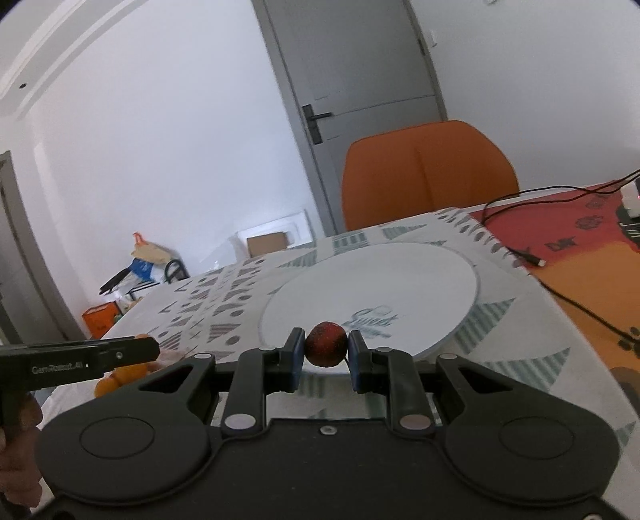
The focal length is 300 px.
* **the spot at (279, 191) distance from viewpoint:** 1.74 metres
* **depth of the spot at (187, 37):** 1.32 metres
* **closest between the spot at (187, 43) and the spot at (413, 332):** the spot at (413, 332)
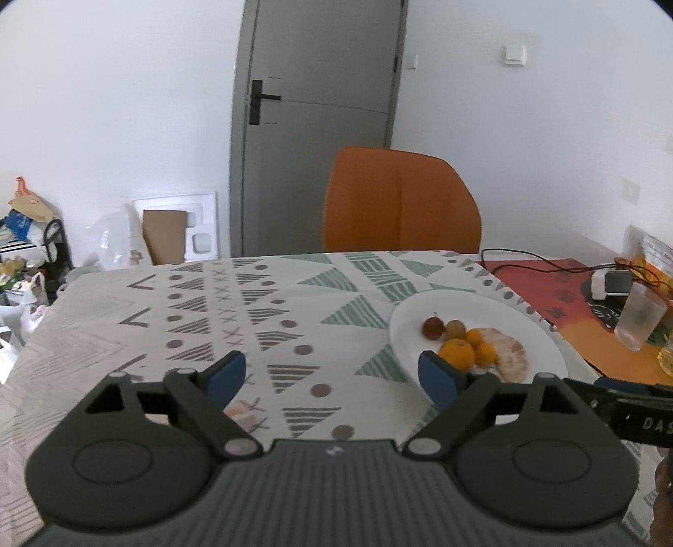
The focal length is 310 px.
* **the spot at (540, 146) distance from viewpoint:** 0.80 metres
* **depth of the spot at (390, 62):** 1.44 metres
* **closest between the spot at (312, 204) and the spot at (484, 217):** the spot at (484, 217)
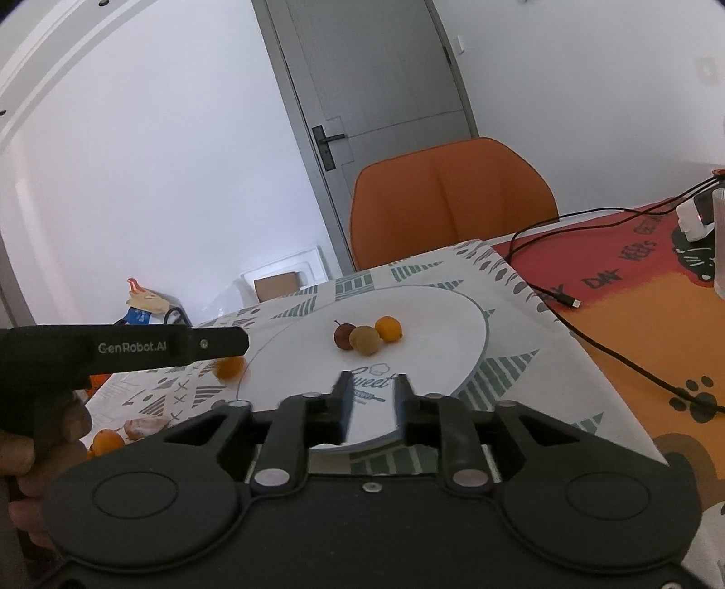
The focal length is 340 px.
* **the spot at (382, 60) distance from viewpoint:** 1.39 metres
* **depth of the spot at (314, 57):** 1.37 metres
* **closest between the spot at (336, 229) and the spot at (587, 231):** the spot at (587, 231)
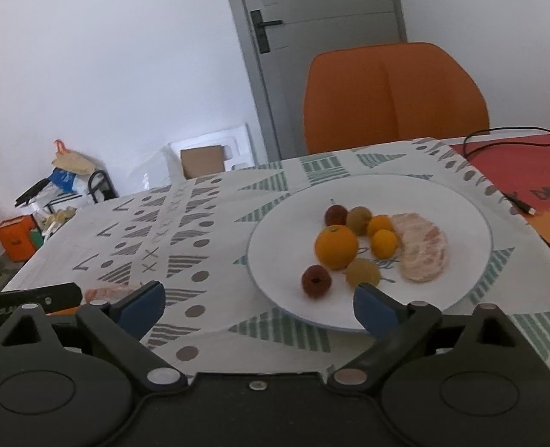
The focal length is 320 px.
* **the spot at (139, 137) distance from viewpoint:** 1.72 metres
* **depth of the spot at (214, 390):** 0.05 metres
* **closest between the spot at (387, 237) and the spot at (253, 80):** the spot at (387, 237)
